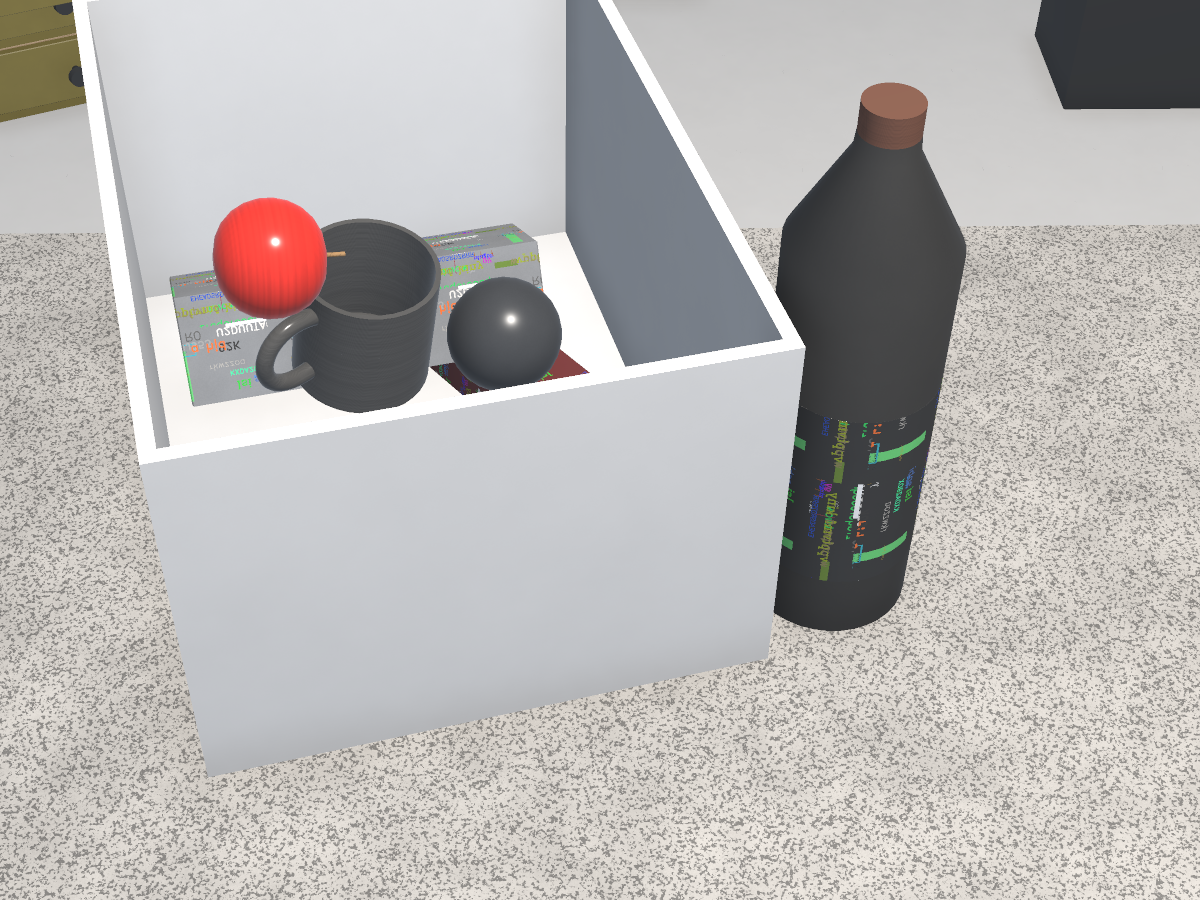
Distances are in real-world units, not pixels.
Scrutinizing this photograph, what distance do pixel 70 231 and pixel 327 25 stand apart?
1.320m

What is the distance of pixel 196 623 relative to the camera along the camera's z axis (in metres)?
0.847

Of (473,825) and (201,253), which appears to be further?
(201,253)

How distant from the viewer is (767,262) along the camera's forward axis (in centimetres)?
124.1

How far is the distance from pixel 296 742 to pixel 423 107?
0.434m

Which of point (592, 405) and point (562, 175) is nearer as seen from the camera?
point (592, 405)

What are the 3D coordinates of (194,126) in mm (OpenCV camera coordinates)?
(-248, -198, 1120)

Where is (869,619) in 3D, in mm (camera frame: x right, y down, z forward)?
(148, 93, 1003)

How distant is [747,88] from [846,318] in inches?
70.43

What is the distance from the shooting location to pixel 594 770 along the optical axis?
3.061 feet

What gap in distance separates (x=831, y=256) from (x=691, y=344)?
0.163 metres

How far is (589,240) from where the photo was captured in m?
1.188

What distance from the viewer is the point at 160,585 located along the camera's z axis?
102.0 centimetres

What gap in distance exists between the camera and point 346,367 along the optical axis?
3.299 feet

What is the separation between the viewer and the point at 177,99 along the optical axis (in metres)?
1.105

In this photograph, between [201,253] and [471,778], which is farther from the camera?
[201,253]

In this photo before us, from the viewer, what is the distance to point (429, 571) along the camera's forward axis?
0.867m
